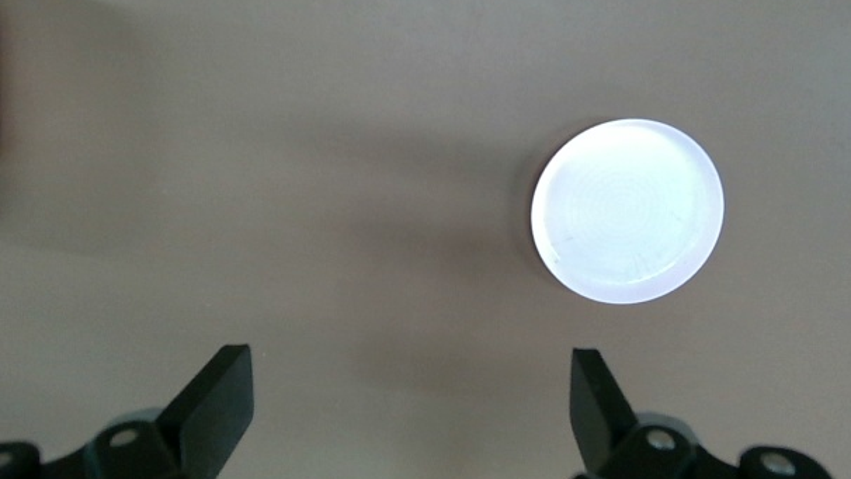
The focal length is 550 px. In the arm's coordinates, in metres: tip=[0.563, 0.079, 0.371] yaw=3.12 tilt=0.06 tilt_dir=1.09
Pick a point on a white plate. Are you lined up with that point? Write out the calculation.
White plate: pixel (628, 211)
Going straight down, the gripper lands at: (447, 161)
Gap right in the image ≈ 0.178 m
Gap up in the image ≈ -0.051 m
Image right, in the arm's axes = (cos(yaw), sin(yaw)) = (cos(3.12), sin(3.12)) = (-1.000, 0.022)
Image up, in the arm's axes = (-sin(yaw), cos(yaw)) = (-0.022, -1.000)
Move = gap right × image right + gap up × image up = 0.178 × (-1.000, 0.022) + (-0.051) × (-0.022, -1.000) = (-0.177, 0.055) m
Goal = tip + move = (0.563, 0.079) + (-0.177, 0.055) = (0.386, 0.134) m
Distance to move = √((-0.177)² + 0.055²) = 0.185 m
Lined up (within 0.02 m)? 0.185 ≥ 0.02, so no
